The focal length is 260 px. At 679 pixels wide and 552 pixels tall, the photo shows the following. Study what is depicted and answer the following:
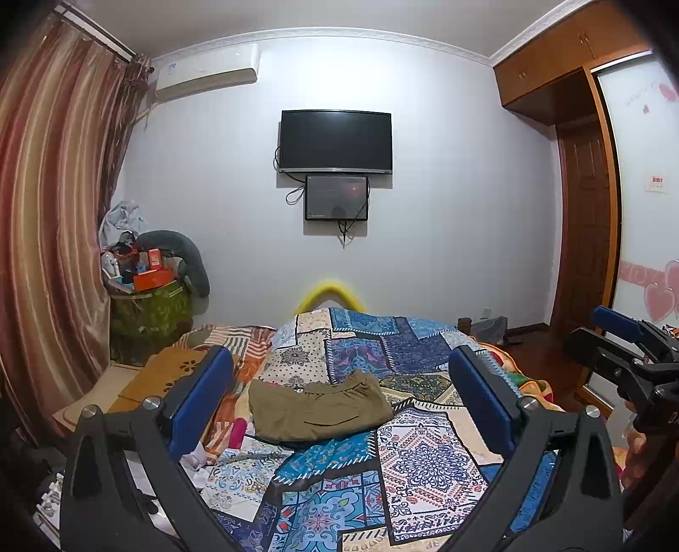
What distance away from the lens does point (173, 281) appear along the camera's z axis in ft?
4.573

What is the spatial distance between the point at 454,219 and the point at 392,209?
0.479m

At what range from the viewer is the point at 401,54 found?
1456 millimetres

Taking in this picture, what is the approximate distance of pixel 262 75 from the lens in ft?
4.638

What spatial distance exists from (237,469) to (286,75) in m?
2.081

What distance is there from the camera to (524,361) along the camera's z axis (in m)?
1.583

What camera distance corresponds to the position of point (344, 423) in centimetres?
47.5

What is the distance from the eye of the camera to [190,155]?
1.486 metres

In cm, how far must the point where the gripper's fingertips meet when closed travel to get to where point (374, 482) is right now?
32.3

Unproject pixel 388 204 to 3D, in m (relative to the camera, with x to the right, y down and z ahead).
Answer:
(0.322, -0.463, 1.676)

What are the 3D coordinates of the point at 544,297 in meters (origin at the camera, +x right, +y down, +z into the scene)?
(1.967, 0.222, 1.950)

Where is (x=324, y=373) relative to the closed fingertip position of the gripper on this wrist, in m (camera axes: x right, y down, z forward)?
(-0.049, 0.273, 0.641)

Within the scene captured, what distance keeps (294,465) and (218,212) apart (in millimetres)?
1590

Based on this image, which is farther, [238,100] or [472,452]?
[238,100]

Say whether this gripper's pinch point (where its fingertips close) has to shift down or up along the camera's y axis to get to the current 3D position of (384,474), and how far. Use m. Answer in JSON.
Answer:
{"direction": "down", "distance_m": 0.274}

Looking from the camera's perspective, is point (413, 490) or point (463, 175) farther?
point (463, 175)

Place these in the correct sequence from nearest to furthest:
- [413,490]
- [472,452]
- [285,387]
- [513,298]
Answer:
[413,490]
[472,452]
[285,387]
[513,298]

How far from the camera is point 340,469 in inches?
13.68

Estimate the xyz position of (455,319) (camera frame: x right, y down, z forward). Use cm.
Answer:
(90.5, 36.0, 188.7)

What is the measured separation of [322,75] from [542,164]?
2.046m

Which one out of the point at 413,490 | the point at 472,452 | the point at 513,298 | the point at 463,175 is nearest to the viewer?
the point at 413,490

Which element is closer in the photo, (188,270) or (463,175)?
(188,270)

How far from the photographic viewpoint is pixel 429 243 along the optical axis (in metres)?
1.748

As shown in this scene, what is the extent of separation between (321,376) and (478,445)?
0.502 metres

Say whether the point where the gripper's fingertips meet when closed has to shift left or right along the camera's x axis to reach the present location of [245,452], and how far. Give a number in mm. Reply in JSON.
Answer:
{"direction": "left", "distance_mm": 178}

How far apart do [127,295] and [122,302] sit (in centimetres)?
7.3

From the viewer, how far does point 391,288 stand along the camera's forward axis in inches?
70.23
